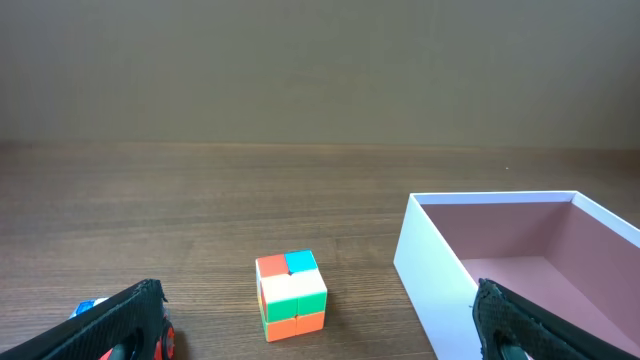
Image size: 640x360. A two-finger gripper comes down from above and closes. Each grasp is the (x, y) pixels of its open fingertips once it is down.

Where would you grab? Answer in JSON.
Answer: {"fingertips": [[239, 303], [333, 288]]}

